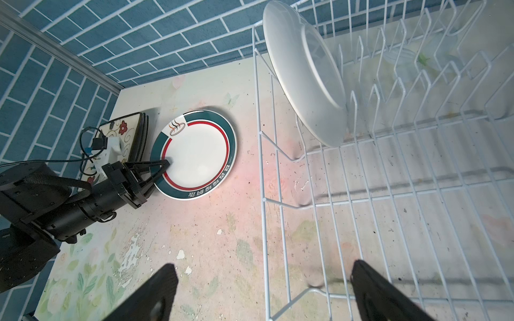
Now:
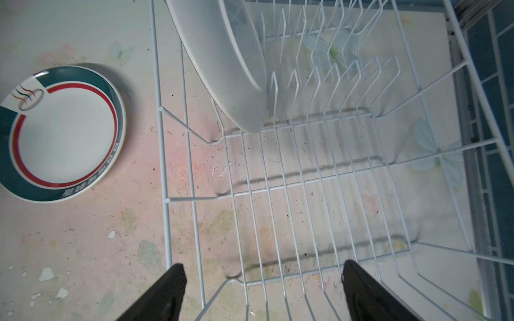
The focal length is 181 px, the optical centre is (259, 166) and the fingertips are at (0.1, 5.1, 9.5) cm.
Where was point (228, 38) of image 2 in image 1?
[311, 73]
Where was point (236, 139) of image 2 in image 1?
[317, 155]
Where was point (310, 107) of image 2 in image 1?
[395, 118]
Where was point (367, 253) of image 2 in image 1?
[501, 294]
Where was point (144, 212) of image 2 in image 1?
[241, 216]
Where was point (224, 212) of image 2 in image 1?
[306, 222]
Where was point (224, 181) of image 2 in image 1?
[305, 194]
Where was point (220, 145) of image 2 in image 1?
[302, 161]
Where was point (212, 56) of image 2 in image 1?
[299, 88]
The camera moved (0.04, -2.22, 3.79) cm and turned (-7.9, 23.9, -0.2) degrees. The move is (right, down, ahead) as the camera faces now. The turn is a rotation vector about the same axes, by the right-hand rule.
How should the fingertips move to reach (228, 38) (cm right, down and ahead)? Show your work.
Same point in image 1: (311, 73)
Lens distortion: small
Without the rotation = (311, 73) rotated by (7.9, -23.9, 0.2) degrees = (235, 42)
Disparity in x = 235 - 228 = 7 px, too small to triangulate
Estimated depth ≈ 15.8 cm
Right of the camera ≈ -2.7 cm
Down from the camera ≈ -10.4 cm
Offset = (right, down, depth) - fingertips = (-2.7, -10.4, 15.8) - (0.1, 5.1, 9.5) = (-2.8, -15.5, 6.3) cm
Would the fingertips close on that exact spot? no
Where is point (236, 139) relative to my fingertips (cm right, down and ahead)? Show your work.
Same point in image 1: (317, 155)
Lens distortion: small
Without the rotation = (317, 155) rotated by (7.9, -23.9, 0.2) degrees = (240, 130)
Disparity in y = 130 - 139 = -9 px, too small to triangulate
Estimated depth ≈ 29.7 cm
Right of the camera ≈ -3.7 cm
Down from the camera ≈ -4.1 cm
Offset = (right, down, depth) - fingertips = (-3.7, -4.1, 29.7) - (0.1, 5.1, 9.5) = (-3.8, -9.2, 20.2) cm
Would the fingertips close on that exact spot? no
